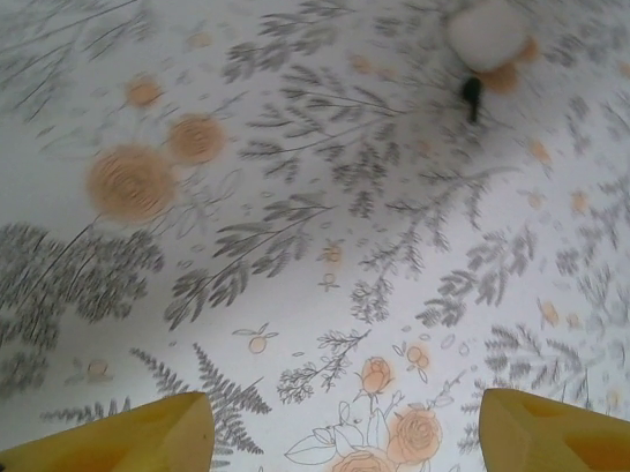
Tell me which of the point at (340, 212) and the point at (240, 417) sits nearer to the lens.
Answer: the point at (240, 417)
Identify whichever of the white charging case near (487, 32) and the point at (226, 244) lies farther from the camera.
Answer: the white charging case near (487, 32)
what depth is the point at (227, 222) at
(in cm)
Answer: approx. 24.3 cm
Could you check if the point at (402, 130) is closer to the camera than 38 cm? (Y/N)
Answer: Y
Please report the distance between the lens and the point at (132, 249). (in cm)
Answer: approx. 22.6 cm
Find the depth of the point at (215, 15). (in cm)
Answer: approx. 27.7 cm
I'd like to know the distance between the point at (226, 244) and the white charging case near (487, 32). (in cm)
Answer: approx. 23.0 cm
